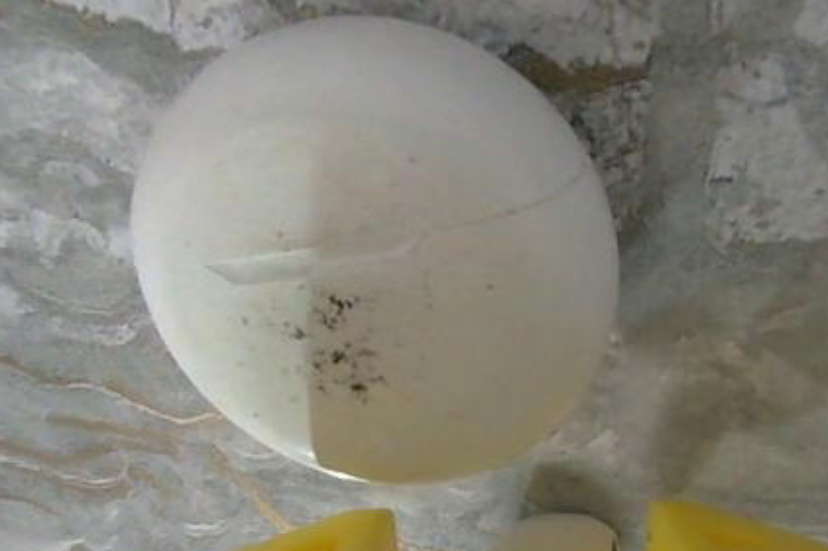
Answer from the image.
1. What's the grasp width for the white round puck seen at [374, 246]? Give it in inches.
1.9
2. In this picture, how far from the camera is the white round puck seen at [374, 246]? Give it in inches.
2.6
